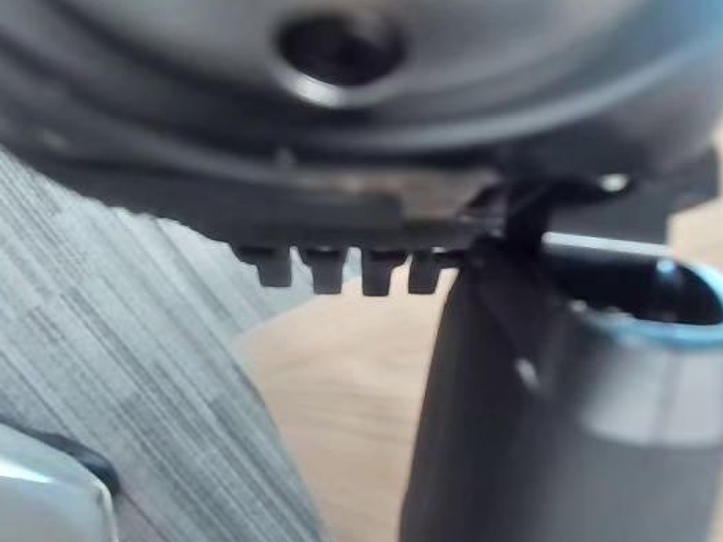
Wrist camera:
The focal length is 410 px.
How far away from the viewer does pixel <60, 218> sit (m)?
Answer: About 0.55 metres
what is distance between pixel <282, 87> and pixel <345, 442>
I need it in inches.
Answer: About 19 inches
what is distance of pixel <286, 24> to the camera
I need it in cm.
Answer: About 4 centimetres
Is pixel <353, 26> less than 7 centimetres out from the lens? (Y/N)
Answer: Y
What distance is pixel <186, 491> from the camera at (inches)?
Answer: About 22 inches
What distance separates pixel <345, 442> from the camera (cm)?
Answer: About 49 centimetres
